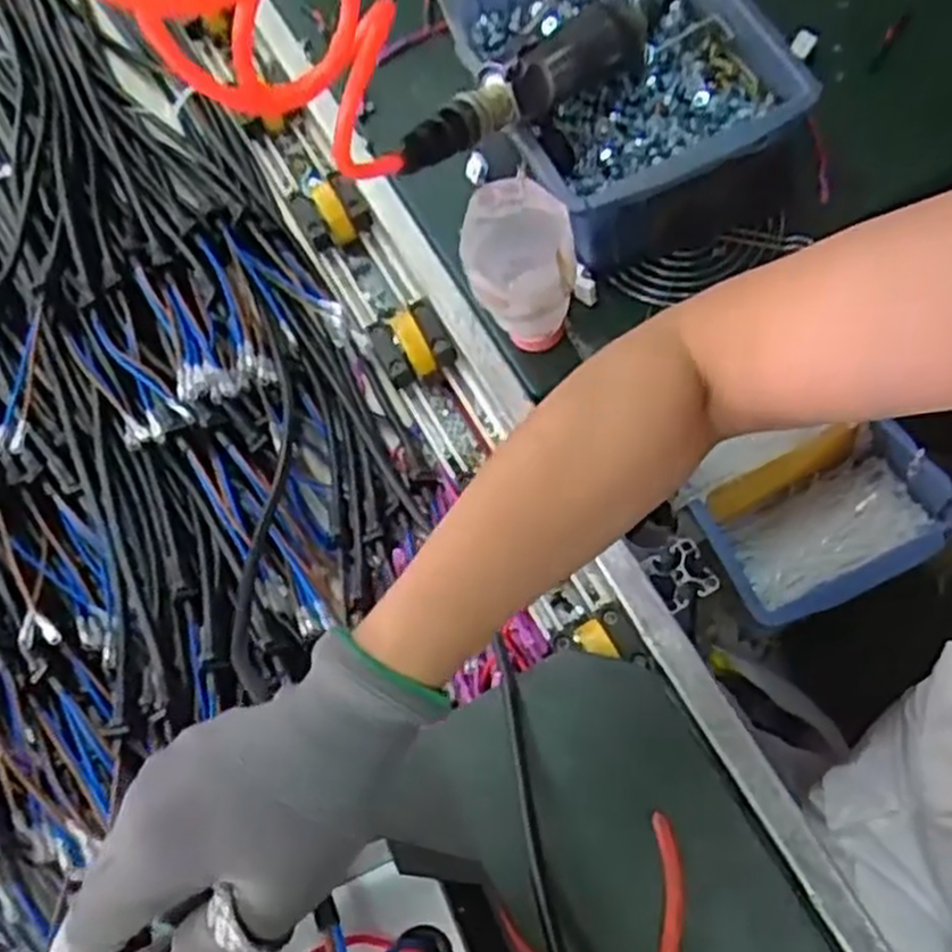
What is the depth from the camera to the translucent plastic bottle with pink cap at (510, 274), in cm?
56.8
